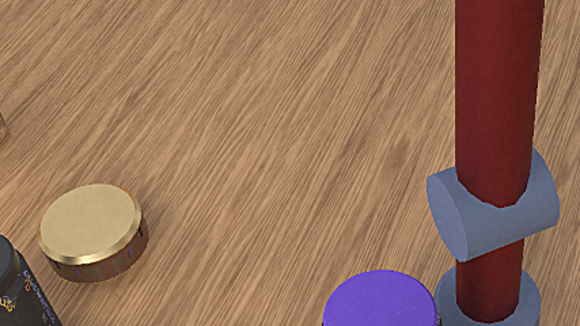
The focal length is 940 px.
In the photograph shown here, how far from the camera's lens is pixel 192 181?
84.0cm

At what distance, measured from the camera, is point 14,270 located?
662 mm

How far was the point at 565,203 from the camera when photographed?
767 millimetres

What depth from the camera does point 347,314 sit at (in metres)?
0.598

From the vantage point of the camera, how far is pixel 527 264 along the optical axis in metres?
0.730

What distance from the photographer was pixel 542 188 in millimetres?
570

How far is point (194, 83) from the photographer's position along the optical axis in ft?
3.052

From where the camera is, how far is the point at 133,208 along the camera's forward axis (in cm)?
77.9

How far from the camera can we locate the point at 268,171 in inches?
32.92
